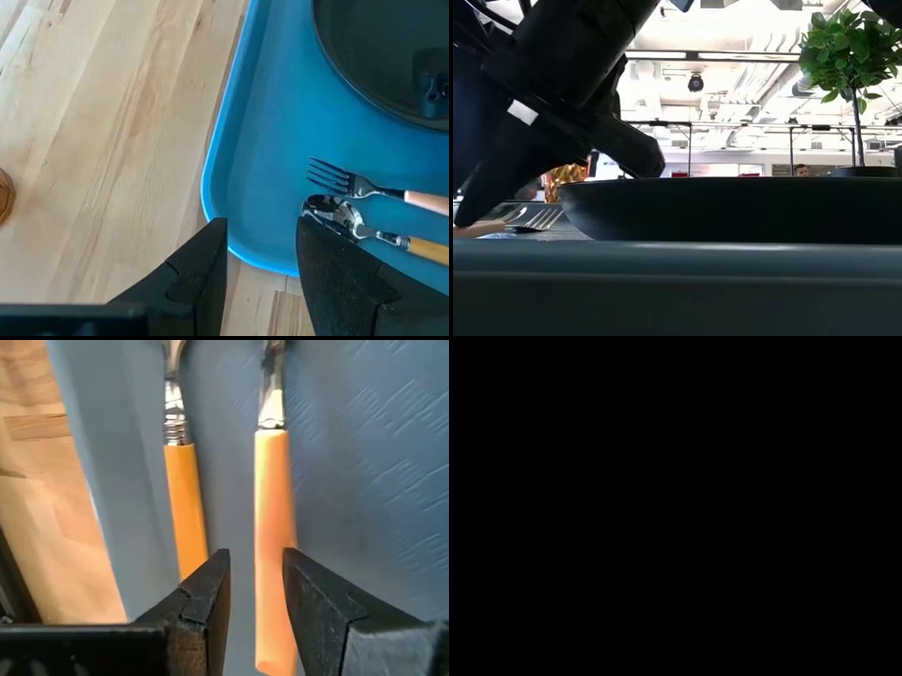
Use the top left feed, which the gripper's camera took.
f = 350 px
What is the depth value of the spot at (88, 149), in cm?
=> Around 32.5 cm.
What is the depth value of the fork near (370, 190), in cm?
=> Around 31.5 cm.
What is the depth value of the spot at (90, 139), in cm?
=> Around 32.8 cm.
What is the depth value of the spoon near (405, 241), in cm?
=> Around 29.4 cm.
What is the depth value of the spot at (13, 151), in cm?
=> Around 32.2 cm.
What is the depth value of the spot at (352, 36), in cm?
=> Around 37.0 cm.
